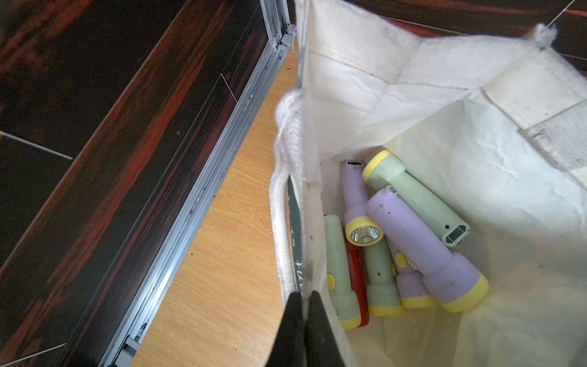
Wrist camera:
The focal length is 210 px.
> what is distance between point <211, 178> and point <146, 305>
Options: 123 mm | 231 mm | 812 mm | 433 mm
231 mm
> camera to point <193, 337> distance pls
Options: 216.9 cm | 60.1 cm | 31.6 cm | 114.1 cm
31.6 cm
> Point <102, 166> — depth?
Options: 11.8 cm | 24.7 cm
24.7 cm
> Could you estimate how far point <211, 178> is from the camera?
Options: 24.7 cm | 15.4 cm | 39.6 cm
39.6 cm
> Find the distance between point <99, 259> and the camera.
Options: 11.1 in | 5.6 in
11.1 in
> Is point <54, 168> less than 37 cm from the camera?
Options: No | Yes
Yes
